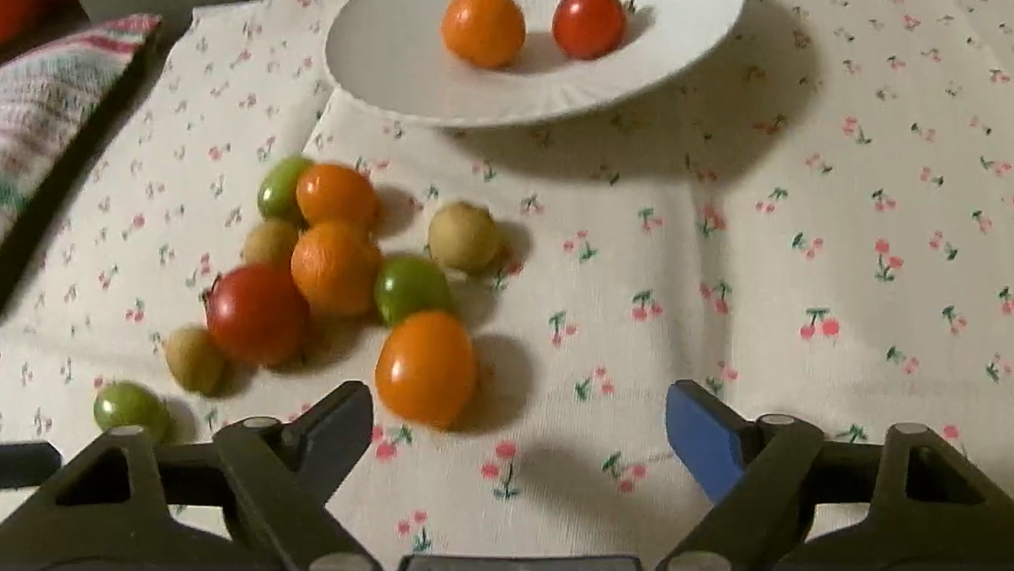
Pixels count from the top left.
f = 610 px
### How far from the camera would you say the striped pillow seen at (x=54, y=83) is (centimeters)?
34.7 centimeters

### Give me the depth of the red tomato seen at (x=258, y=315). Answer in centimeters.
20.4 centimeters

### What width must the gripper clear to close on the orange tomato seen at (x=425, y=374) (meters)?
0.031 meters

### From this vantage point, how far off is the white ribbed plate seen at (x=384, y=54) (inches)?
11.6 inches

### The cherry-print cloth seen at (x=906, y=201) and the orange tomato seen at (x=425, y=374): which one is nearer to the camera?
the orange tomato

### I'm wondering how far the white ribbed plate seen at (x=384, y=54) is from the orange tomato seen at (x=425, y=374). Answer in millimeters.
184 millimeters

